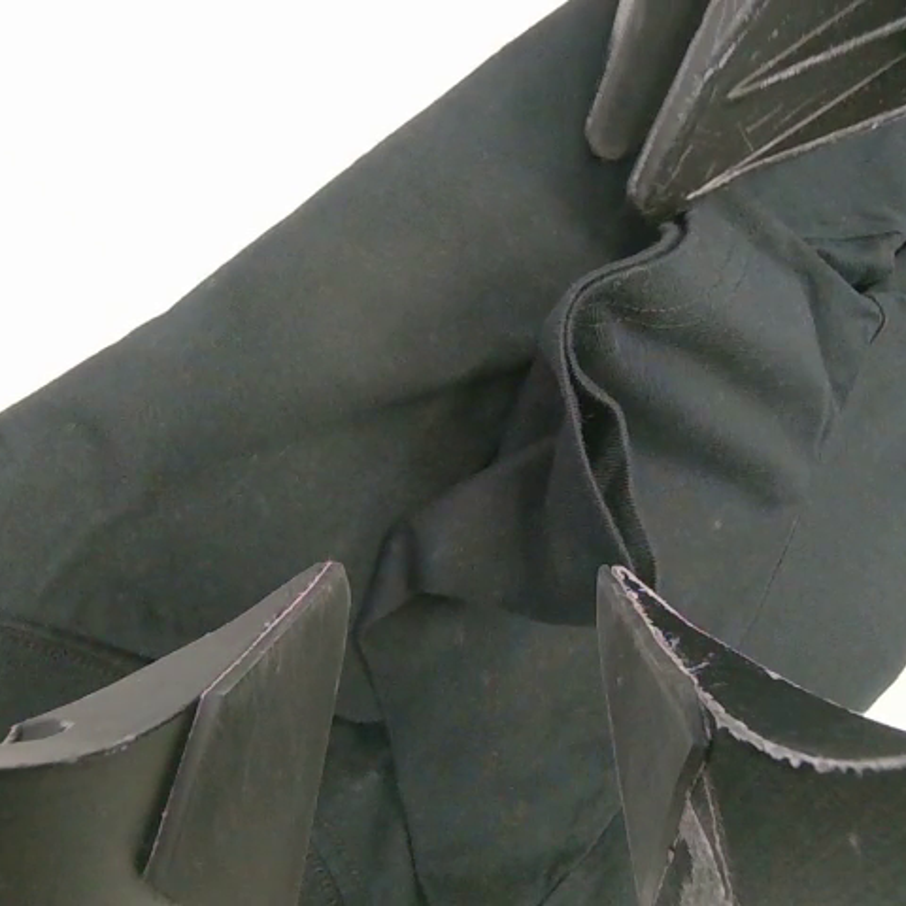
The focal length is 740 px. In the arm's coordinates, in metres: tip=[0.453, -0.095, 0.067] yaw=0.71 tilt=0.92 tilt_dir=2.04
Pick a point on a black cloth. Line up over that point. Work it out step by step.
Black cloth: pixel (474, 387)
Spot straight below the gripper: (433, 563)
Offset right in the picture ≈ 0.014 m
Offset up in the picture ≈ 0.046 m
Picture right, in the arm's axes = (cos(yaw), sin(yaw)) = (cos(0.71), sin(0.71)) = (0.758, 0.652)
Picture up, in the arm's axes = (-sin(yaw), cos(yaw)) = (-0.652, 0.758)
Move = offset right × picture right + offset up × picture up = 0.014 × (0.758, 0.652) + 0.046 × (-0.652, 0.758) = (-0.019, 0.044) m
Target = tip + move = (0.453, -0.095) + (-0.019, 0.044) = (0.434, -0.051) m
Distance to move = √((-0.019)² + 0.044²) = 0.048 m
Lined up before moving (within 0.02 m)? 0.048 ≥ 0.02, so no
